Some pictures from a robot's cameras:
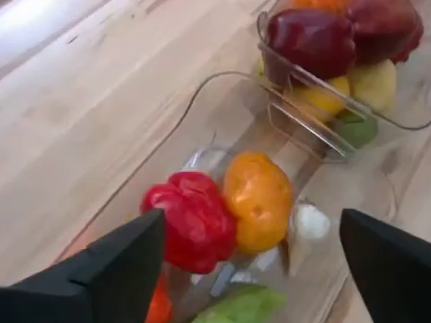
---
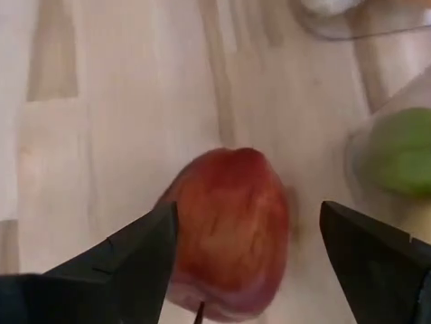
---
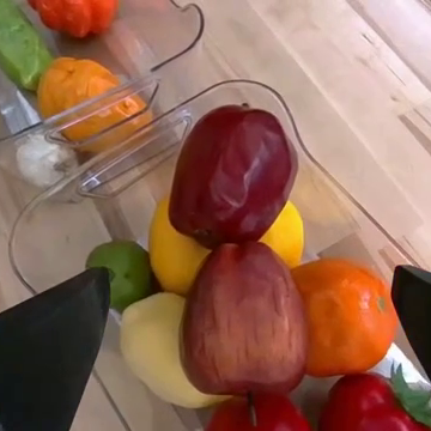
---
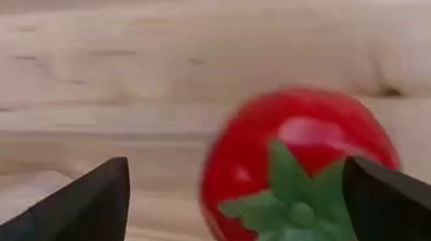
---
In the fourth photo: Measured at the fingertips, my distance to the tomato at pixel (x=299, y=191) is 3 centimetres.
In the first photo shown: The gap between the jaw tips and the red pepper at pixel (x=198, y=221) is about 12 centimetres.
